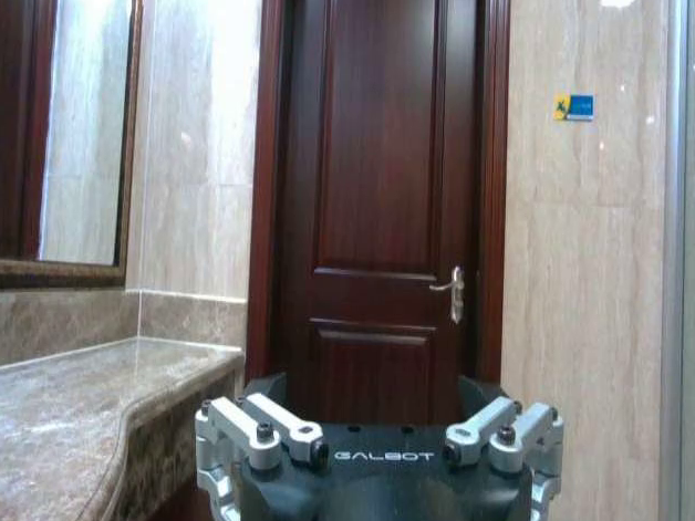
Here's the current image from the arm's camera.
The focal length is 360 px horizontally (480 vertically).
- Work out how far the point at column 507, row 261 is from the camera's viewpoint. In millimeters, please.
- 1139 millimeters
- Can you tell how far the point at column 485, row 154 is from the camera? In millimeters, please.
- 1164 millimeters
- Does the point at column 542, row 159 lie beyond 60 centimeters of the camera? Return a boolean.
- true
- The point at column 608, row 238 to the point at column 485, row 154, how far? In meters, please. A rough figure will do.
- 0.43 meters
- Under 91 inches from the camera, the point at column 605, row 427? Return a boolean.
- true
